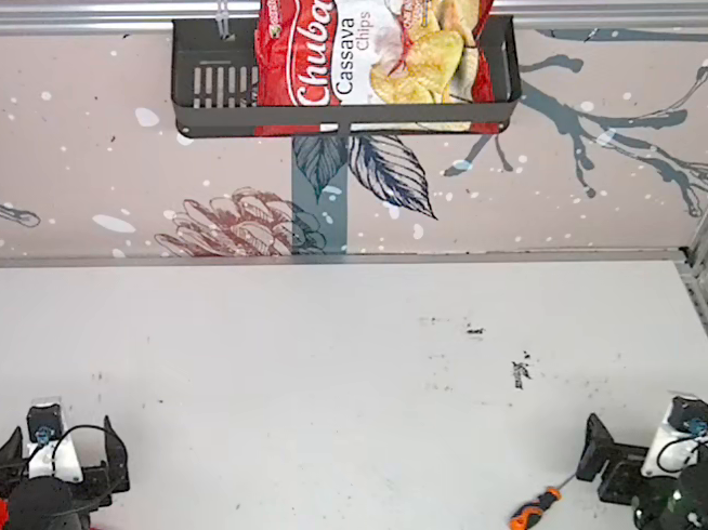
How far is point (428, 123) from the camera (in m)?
0.918
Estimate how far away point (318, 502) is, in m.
0.963
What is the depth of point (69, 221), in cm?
122.3
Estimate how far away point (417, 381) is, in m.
1.095
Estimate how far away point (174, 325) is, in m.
1.174
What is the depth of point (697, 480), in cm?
72.1
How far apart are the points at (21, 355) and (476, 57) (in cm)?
71.7
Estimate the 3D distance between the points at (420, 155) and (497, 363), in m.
0.323
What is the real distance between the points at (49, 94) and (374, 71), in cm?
45.0
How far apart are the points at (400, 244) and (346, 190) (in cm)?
12.9
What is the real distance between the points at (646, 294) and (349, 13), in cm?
70.0
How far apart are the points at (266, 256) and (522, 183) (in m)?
0.410
